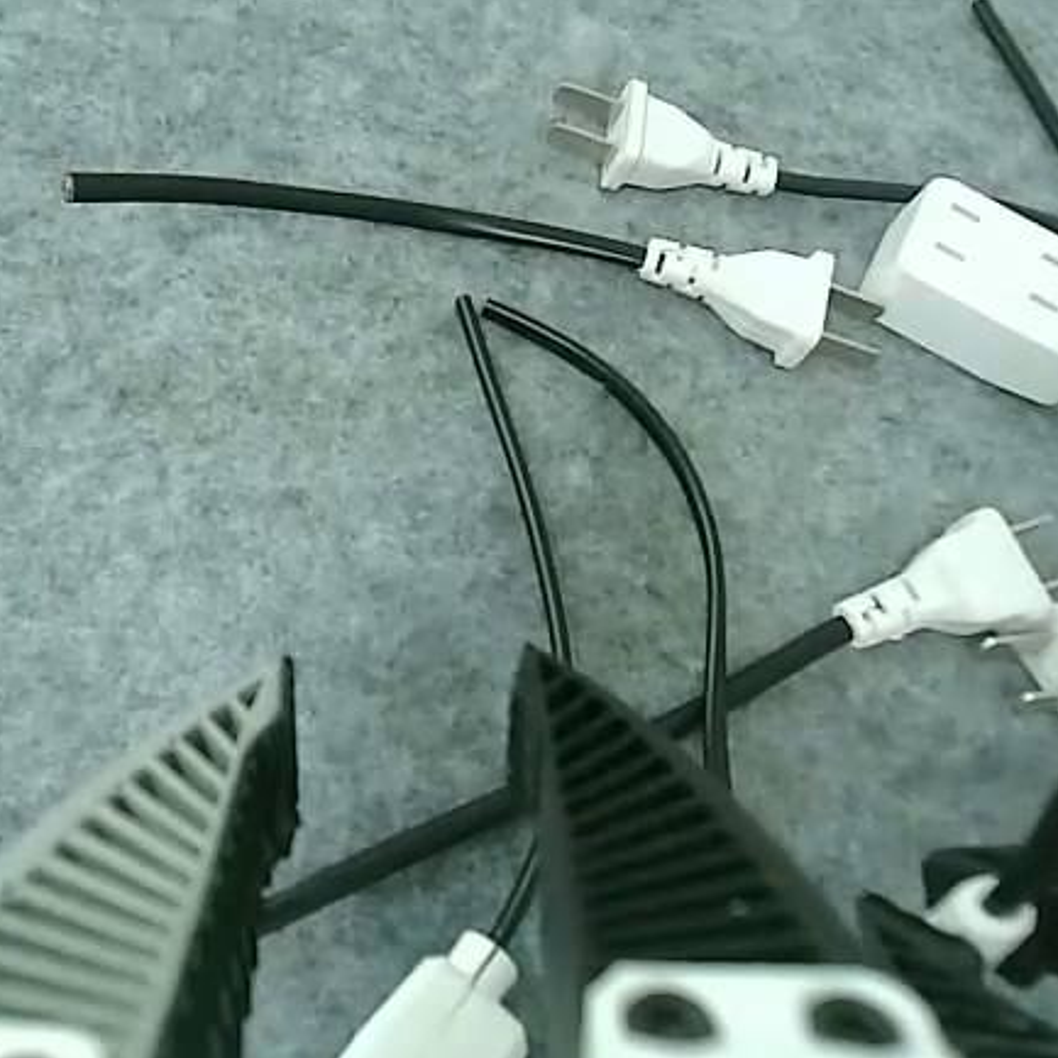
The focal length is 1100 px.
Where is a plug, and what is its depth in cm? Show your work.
Location: (643, 140)
Edges: (662, 188), (665, 100)
Apparent span = √((665 - 662)² + (188 - 100)²) = 88 px
Real span ≈ 1.9 cm
Distance = focal length × real span / apparent span = 1100 × 1.9 / 88 = 23.8 cm
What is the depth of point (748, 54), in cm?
27.4
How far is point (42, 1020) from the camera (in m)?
0.077
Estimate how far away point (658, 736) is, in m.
0.105
